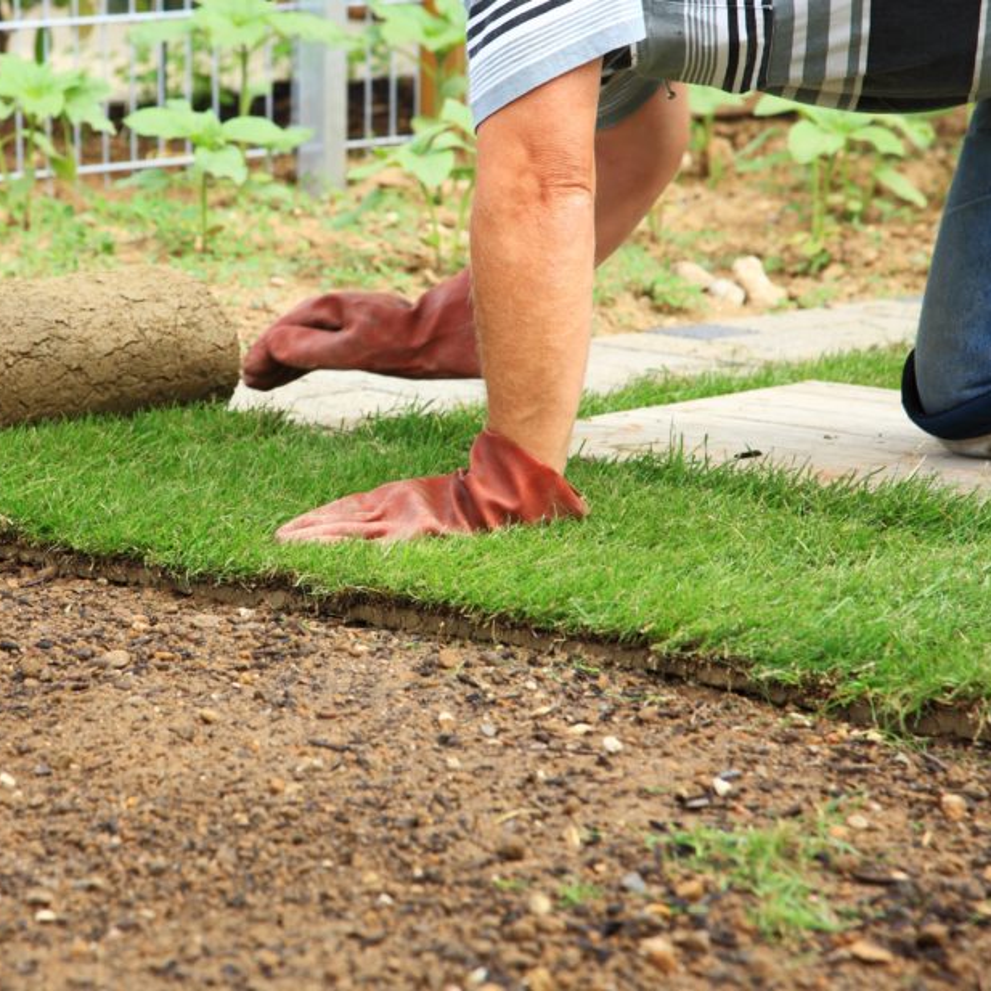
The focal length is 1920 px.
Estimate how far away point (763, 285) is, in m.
6.012
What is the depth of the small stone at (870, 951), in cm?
177.1
